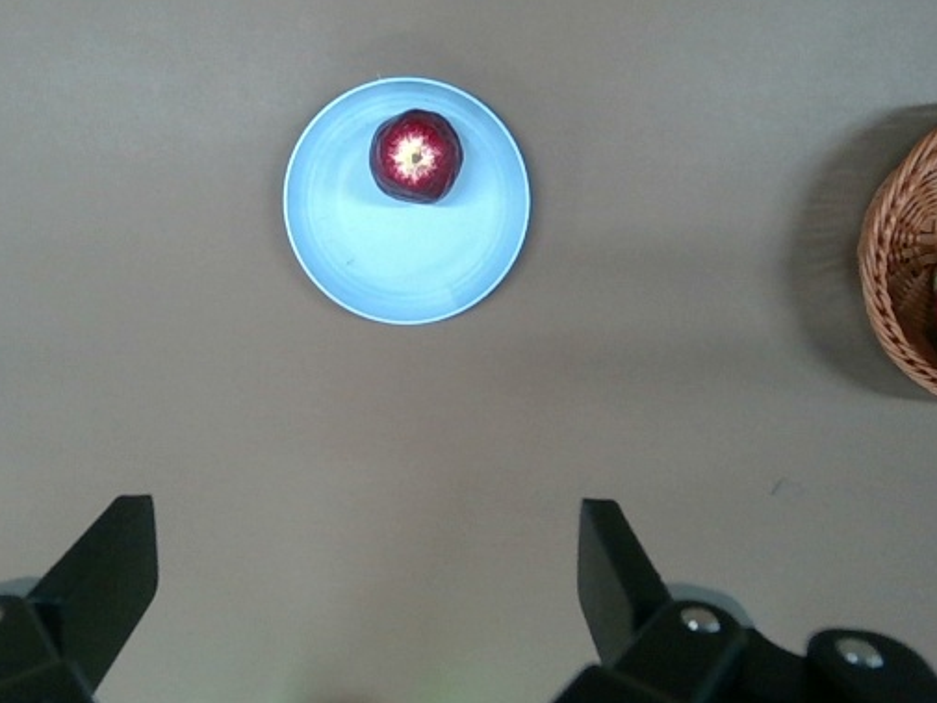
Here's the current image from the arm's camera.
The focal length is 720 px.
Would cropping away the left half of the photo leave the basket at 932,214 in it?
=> yes
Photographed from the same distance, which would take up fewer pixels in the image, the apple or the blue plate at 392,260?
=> the apple
